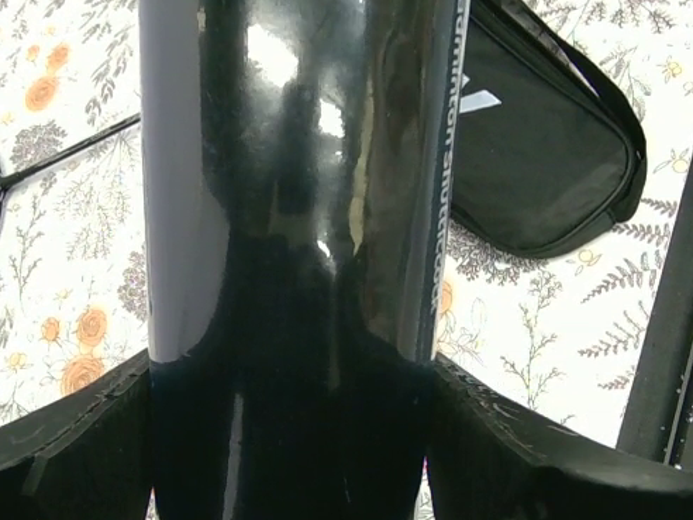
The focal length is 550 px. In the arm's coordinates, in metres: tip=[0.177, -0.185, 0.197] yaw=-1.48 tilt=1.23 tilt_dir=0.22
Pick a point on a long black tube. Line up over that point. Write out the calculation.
Long black tube: pixel (303, 69)
Spot straight below the gripper: (290, 363)
Error right in the picture ≈ 0.027 m
Error up in the picture ≈ 0.033 m
Picture right, in the arm's axes = (cos(yaw), sin(yaw)) = (cos(-1.48), sin(-1.48)) = (0.091, -0.996)
Picture up, in the arm's axes = (-sin(yaw), cos(yaw)) = (0.996, 0.091)
Move = error right · picture right + error up · picture up = 0.027 · (0.091, -0.996) + 0.033 · (0.996, 0.091) = (0.035, -0.024) m
New position = tip + move = (0.177, -0.185) + (0.035, -0.024) = (0.212, -0.209) m
Length of the move = √(0.035² + (-0.024)²) = 0.042 m
Already lined up (within 0.02 m)? 0.042 ≥ 0.02, so no
